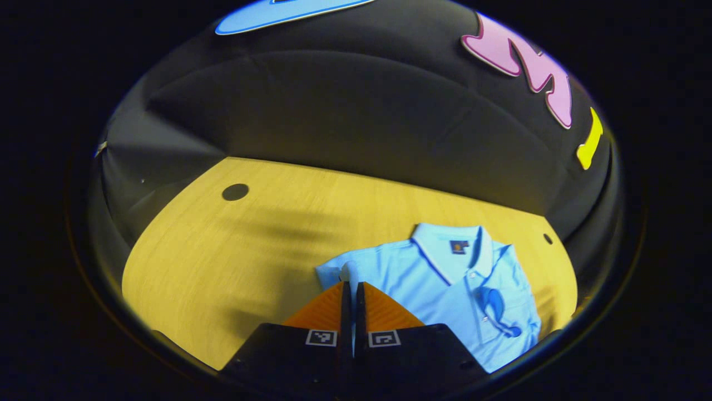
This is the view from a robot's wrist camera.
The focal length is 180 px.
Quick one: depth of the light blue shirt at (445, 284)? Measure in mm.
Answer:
Around 193 millimetres.
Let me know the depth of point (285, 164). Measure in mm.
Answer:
Around 346 millimetres.
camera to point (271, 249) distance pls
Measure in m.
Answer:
Around 0.210 metres.
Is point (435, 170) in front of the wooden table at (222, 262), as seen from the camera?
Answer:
Nope.
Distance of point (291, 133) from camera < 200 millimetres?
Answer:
Nope.
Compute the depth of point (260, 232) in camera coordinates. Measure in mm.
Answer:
Around 226 millimetres.
